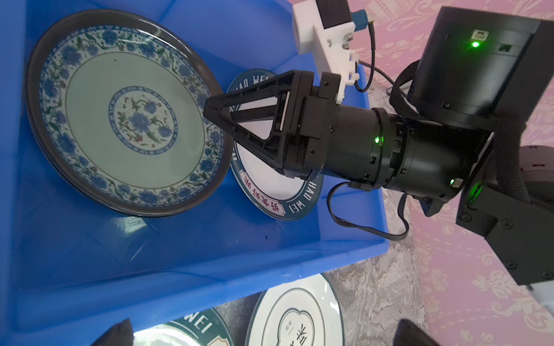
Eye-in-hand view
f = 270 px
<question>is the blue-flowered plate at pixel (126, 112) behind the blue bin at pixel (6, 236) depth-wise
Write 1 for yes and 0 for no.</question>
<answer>1</answer>
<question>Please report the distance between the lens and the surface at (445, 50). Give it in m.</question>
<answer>0.170 meters</answer>
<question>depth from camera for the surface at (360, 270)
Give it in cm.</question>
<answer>47.6 centimeters</answer>
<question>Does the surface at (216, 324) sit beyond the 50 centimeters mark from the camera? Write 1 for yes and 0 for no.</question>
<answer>0</answer>
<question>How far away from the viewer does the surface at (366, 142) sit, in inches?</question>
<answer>7.9 inches</answer>
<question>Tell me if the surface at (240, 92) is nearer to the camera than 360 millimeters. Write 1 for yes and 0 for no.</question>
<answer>1</answer>
